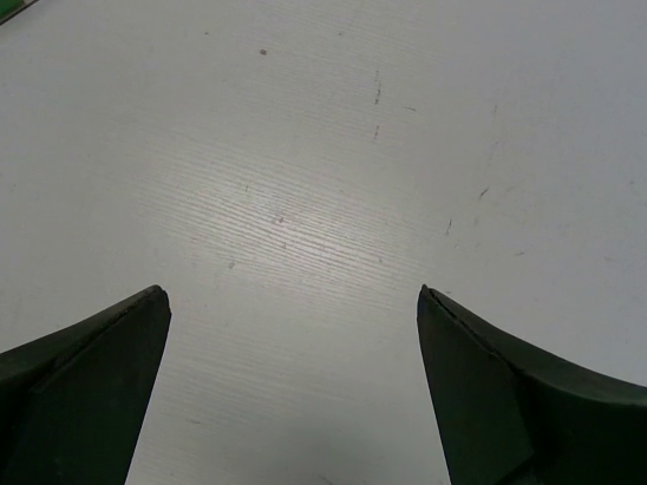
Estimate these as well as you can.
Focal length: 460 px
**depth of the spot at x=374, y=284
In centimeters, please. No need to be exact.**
It's about 39 centimeters away.

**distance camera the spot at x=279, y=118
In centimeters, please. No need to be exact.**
The depth is 41 centimeters.

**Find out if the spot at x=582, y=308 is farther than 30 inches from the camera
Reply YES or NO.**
NO

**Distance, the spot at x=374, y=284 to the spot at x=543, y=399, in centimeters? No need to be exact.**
Roughly 32 centimeters in a straight line.

